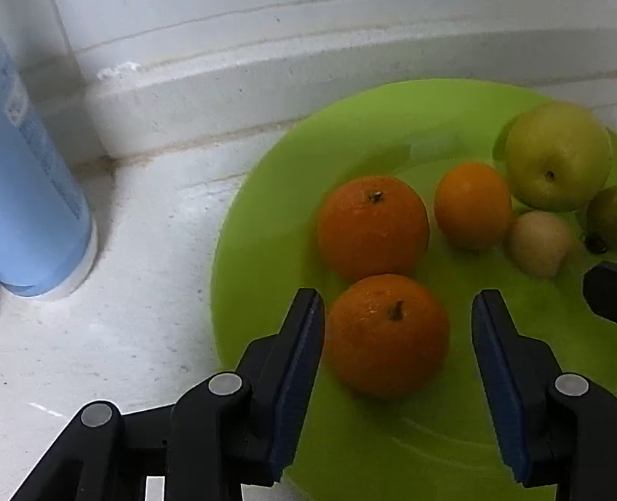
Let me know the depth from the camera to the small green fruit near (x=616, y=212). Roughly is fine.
16 centimeters, roughly.
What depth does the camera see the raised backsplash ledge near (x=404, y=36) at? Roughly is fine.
20 centimeters.
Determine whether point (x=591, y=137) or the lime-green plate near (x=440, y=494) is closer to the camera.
The lime-green plate near (x=440, y=494), I think.
